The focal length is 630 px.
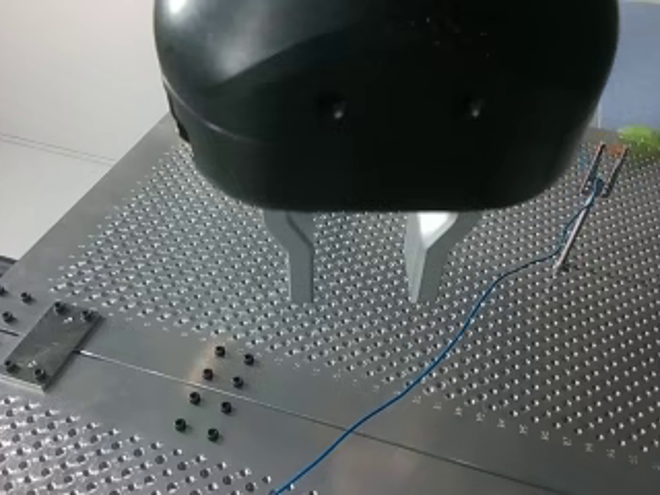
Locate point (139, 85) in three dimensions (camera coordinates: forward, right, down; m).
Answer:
(1.817, -0.551, -0.467)

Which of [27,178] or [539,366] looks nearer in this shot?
[539,366]

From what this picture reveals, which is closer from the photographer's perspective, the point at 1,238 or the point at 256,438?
the point at 256,438

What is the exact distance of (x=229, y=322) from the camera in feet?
2.113

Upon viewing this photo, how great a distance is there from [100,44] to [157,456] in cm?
153.1

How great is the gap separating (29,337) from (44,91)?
1548mm

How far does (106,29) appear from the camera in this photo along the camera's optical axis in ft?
5.668

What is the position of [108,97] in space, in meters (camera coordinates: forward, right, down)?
(1.872, -0.661, -0.445)

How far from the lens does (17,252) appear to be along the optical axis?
1695 millimetres

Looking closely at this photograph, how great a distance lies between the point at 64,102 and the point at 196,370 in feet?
5.249

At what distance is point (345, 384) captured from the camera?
59.9 centimetres

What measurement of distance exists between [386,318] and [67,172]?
5.313 ft

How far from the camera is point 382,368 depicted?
62.2 cm

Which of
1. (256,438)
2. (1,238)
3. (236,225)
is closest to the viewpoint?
(256,438)

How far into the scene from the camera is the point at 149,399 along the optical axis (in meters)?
0.561

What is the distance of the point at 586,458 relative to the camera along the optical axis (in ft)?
1.855

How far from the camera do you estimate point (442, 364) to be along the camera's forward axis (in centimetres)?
63.2

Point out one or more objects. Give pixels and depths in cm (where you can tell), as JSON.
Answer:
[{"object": "cable", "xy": [425, 372]}, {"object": "clip post", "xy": [595, 190], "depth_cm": 70.1}]
